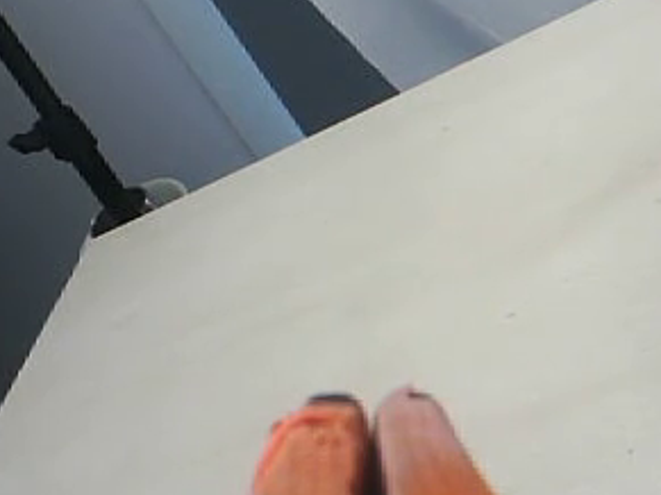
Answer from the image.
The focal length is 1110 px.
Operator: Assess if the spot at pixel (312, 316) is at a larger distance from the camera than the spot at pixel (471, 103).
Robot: no
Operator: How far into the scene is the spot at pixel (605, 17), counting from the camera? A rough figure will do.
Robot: 692 millimetres
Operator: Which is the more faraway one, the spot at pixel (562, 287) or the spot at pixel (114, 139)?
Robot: the spot at pixel (114, 139)
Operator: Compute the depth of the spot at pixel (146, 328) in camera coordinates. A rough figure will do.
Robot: 687 millimetres
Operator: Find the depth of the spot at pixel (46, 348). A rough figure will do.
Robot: 742 millimetres
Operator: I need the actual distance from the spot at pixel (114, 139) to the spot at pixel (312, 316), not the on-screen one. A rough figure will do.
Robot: 740 millimetres
